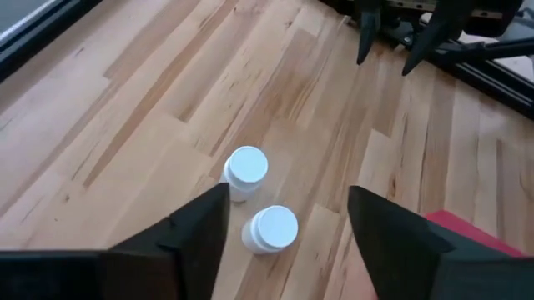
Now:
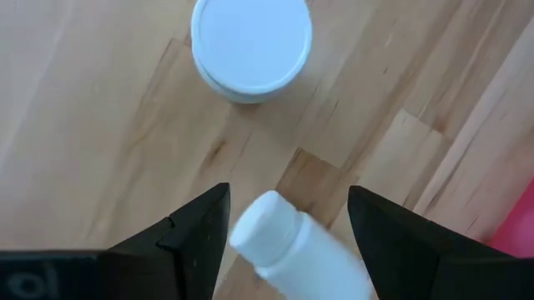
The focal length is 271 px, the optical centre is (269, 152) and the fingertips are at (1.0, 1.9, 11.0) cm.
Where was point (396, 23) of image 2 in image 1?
[312, 168]
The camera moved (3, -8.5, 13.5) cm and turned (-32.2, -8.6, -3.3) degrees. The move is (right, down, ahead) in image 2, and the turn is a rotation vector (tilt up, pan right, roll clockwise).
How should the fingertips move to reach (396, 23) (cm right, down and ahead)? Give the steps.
Same point in image 1: (312, 168)
Lens distortion: small, but the point shifts too little to triangulate reliably
Depth ≈ 15.3 cm
Right of the camera ≈ 7.3 cm
Down from the camera ≈ -7.4 cm
From the fingertips = (right, down, depth) − fingertips = (7.3, -7.4, 15.3) − (1.0, 1.9, 11.0) = (6.3, -9.3, 4.3) cm
Would the fingertips close on that exact spot? no
